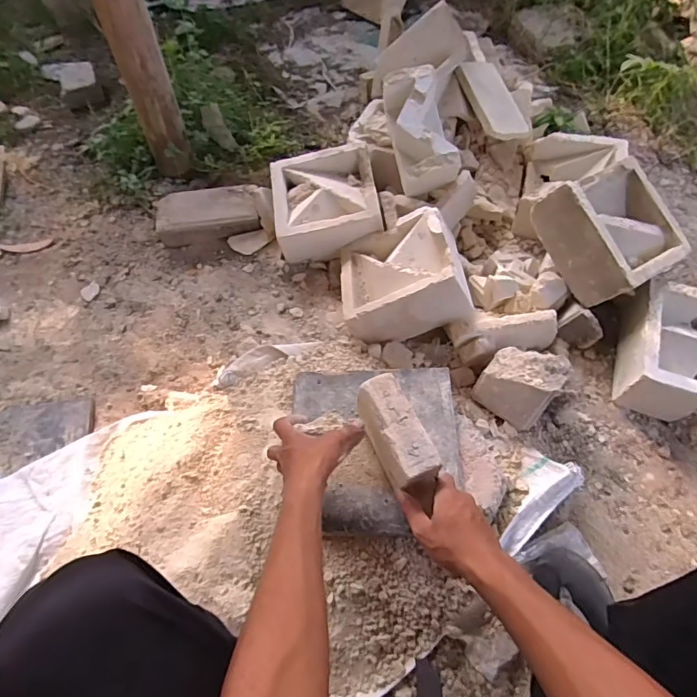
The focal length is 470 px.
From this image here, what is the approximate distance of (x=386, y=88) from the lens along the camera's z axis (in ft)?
2.973

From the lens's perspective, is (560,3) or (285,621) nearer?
(285,621)

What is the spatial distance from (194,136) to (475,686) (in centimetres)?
114.6

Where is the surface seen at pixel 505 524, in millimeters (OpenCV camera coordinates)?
(226, 252, 680)

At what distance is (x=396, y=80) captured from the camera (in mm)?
887

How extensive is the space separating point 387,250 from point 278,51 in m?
0.903

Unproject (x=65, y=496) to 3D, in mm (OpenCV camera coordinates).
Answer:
(-430, 224, 720)

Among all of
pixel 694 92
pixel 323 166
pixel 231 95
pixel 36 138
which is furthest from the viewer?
pixel 694 92

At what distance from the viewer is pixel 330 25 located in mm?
1457

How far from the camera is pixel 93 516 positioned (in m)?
0.703

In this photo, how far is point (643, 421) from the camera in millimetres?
764

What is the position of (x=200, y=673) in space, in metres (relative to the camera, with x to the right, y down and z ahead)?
(-0.098, 0.216, 0.316)

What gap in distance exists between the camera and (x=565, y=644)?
376mm

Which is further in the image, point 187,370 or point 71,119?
point 71,119

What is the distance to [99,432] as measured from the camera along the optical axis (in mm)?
781

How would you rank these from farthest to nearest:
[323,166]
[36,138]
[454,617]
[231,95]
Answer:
[36,138]
[231,95]
[323,166]
[454,617]

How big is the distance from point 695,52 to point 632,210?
118.5cm

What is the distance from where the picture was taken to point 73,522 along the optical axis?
69.8cm

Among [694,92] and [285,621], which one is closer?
[285,621]

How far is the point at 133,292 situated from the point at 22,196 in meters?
0.479

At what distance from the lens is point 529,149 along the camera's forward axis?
103.7 cm

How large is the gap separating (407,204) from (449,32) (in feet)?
1.273

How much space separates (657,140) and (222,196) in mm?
986
